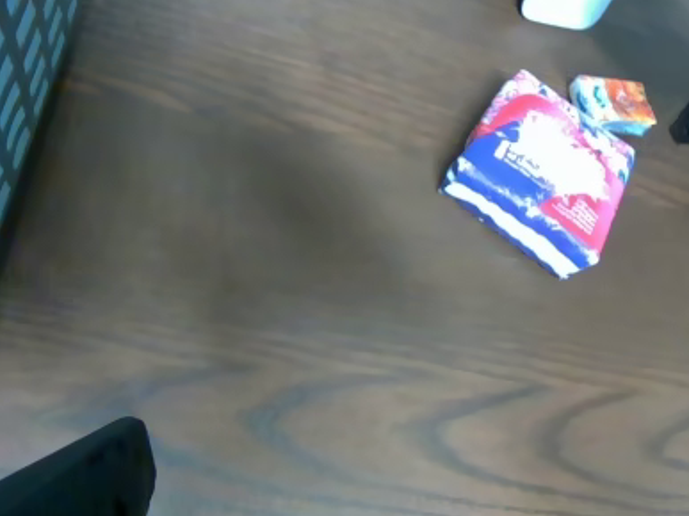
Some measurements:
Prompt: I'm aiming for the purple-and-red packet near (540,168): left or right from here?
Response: right

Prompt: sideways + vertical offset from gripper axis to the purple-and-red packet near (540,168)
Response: right: 8.8 cm, down: 7.1 cm

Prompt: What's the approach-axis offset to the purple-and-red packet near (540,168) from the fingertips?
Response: about 35.9 cm

